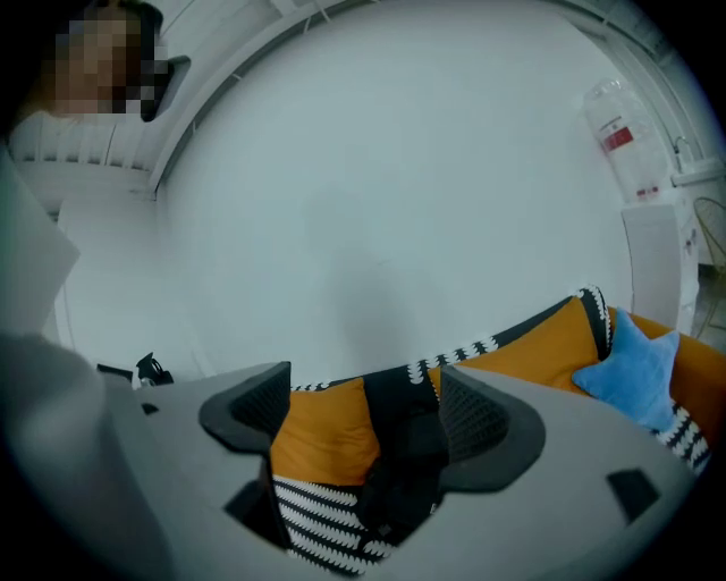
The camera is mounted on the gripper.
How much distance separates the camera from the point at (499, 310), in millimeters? 455 millimeters
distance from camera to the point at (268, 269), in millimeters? 663 millimeters
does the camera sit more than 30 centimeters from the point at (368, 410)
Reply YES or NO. YES
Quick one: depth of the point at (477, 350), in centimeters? 46.3 centimeters
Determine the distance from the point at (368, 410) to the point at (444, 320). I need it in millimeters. 398 millimeters
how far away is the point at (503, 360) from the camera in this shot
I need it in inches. 13.8 inches
